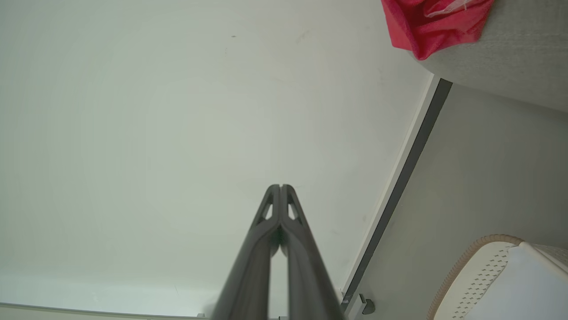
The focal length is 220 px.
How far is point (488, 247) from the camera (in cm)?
35.6
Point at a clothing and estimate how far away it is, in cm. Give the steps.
Position in the image: (432, 22)
Edge pixels: (388, 30), (482, 30)
Apparent size = 482 - 388 = 94 px
Actual size: about 8.9 cm
Distance from the camera = focal length * actual size / apparent size = 220 * 8.9 / 94 = 20.8 cm
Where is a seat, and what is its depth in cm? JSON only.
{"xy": [514, 53], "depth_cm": 16.7}
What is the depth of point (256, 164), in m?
0.68
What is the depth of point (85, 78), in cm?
52.6
